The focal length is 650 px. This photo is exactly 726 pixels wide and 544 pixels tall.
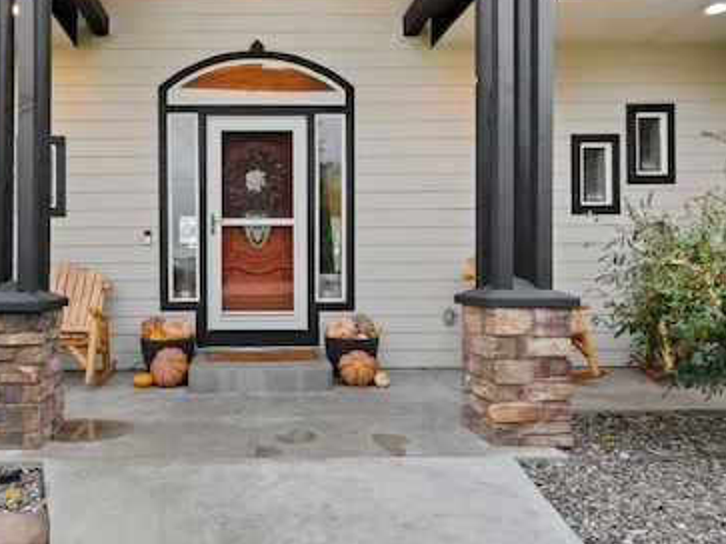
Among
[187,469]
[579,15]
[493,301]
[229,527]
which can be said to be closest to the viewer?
[229,527]

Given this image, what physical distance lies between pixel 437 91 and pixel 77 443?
3974 millimetres

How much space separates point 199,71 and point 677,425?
4.18 meters

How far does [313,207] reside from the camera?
5359 millimetres

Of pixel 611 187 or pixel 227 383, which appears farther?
pixel 611 187

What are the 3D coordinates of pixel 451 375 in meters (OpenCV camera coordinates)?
(0.66, 0.81, 5.23)

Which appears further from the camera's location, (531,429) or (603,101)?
(603,101)

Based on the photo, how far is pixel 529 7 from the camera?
3.39 meters

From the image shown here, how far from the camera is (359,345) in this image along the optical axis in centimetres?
475

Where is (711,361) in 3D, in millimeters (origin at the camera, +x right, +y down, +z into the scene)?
(1841, 487, 3823)

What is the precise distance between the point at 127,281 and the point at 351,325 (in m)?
1.86

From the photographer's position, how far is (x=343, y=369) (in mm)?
4649

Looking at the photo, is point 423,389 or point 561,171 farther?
point 561,171

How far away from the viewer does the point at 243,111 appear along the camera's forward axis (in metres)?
5.25

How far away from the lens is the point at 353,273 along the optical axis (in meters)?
5.40

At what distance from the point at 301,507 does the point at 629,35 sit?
4811 millimetres

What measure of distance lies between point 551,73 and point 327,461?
7.11 ft

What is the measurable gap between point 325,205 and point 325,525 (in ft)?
11.4

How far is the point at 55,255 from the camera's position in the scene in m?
4.94

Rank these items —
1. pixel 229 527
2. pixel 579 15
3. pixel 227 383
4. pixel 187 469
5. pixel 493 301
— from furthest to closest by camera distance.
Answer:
pixel 579 15, pixel 227 383, pixel 493 301, pixel 187 469, pixel 229 527

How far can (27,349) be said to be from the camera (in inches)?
111

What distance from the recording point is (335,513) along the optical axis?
2.35 metres

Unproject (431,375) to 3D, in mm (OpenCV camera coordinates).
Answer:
(505, 815, 5209)
